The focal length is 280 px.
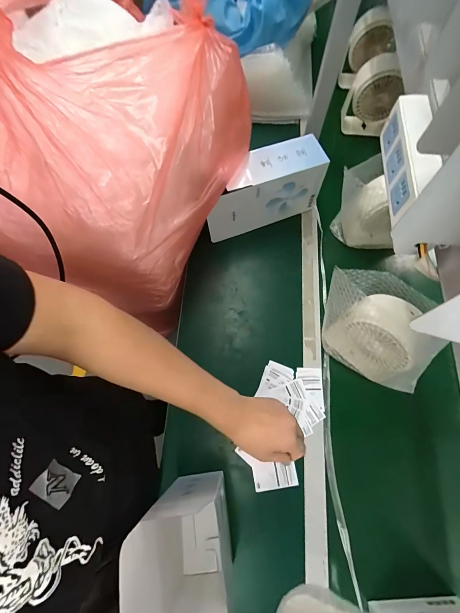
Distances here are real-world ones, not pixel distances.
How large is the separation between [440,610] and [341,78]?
132.9 cm

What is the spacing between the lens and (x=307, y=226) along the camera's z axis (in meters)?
0.740

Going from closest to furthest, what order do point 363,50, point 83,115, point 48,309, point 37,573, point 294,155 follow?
1. point 37,573
2. point 48,309
3. point 83,115
4. point 294,155
5. point 363,50

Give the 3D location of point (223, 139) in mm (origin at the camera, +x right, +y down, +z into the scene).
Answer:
(-13, -331, 554)

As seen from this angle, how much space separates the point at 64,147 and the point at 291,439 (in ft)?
1.628

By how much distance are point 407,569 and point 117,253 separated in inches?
32.10

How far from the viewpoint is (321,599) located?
1.080ft

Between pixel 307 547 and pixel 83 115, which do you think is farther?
pixel 307 547

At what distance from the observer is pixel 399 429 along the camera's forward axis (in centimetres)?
70.8

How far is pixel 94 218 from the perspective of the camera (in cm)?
38.6

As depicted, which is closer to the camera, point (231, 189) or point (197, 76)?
point (197, 76)

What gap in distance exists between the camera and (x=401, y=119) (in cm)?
30.4

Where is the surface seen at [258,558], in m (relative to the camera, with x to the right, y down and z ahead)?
(0.054, 0.484, 0.537)

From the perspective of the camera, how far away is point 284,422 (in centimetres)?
41.0

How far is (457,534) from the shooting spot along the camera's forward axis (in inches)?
21.70

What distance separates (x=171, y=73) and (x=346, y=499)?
38.22 inches

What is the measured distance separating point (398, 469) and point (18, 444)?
2.582 feet

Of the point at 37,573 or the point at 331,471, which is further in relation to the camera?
the point at 331,471

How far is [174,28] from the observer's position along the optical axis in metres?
0.476

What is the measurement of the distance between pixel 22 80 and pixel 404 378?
765 millimetres

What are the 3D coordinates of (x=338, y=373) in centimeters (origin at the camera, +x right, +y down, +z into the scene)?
(31.9, 19.6, 82.1)

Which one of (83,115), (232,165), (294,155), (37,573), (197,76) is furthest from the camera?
(294,155)

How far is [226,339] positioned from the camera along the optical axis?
2.185 feet
